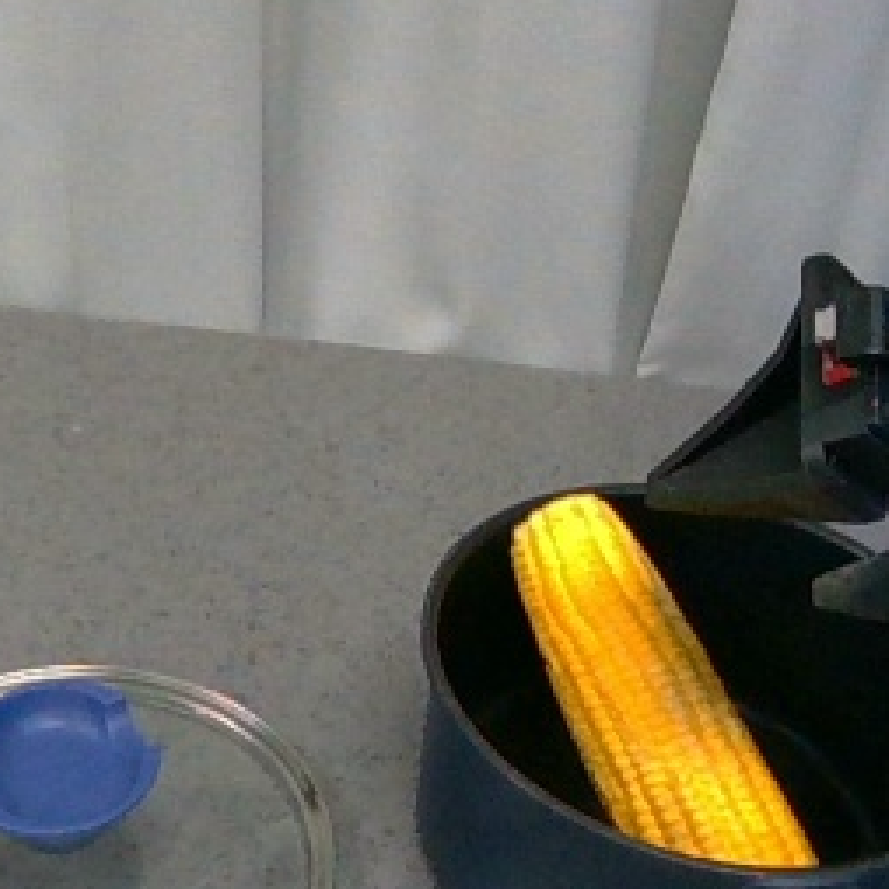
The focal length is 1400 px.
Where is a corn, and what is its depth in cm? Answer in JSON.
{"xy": [670, 747], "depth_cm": 39.3}
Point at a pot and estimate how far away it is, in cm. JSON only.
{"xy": [880, 726], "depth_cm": 44.9}
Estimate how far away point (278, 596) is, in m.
0.558
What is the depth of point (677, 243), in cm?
67.0
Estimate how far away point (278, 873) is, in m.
0.437
